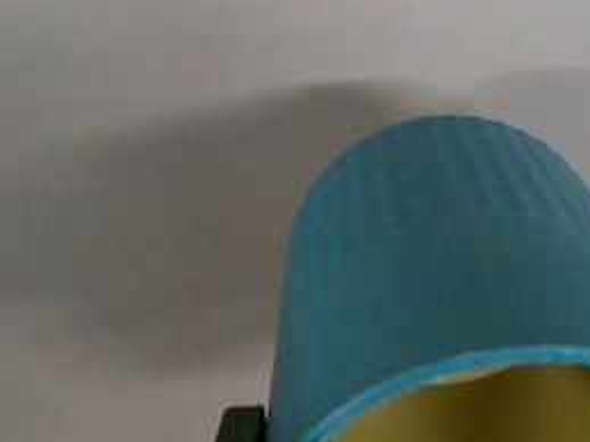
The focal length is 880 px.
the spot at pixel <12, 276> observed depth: 10.8 in
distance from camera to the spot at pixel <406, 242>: 5.8 in
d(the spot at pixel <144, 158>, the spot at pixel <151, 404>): 3.4 in
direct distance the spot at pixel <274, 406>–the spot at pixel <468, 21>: 5.3 in
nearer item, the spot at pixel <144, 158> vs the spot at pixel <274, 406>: The spot at pixel <274, 406>
